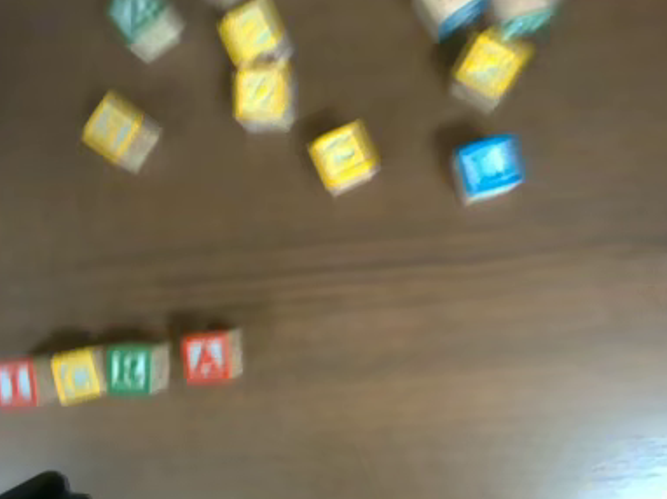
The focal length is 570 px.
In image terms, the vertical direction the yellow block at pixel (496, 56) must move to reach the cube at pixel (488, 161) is down.
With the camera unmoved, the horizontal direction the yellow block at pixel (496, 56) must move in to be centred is left.
